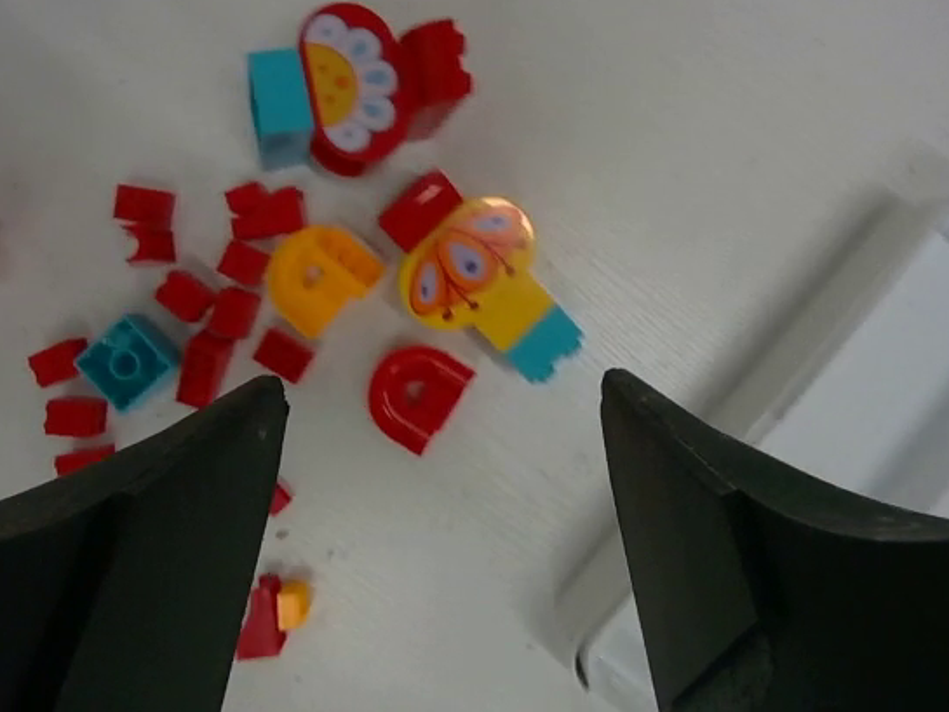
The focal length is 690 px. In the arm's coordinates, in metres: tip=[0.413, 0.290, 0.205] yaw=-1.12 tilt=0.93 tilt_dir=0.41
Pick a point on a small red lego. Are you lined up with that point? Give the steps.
Small red lego: pixel (77, 416)
Spot straight below the gripper: (436, 361)
Gap right in the image ~ -0.160 m
Gap up in the image ~ -0.024 m
Image right, in the arm's axes = (cos(yaw), sin(yaw)) = (cos(-1.12), sin(-1.12)) = (0.436, -0.900)
Image up, in the arm's axes = (-sin(yaw), cos(yaw)) = (0.900, 0.436)
Move = gap right * image right + gap up * image up = -0.160 * (0.436, -0.900) + (-0.024) * (0.900, 0.436) = (-0.091, 0.134) m
Target = tip + move = (0.413, 0.290) + (-0.091, 0.134) = (0.322, 0.424) m
Length of the move = sqrt((-0.091)**2 + 0.134**2) = 0.162 m
Lined up (within 0.02 m)? 0.162 >= 0.02, so no
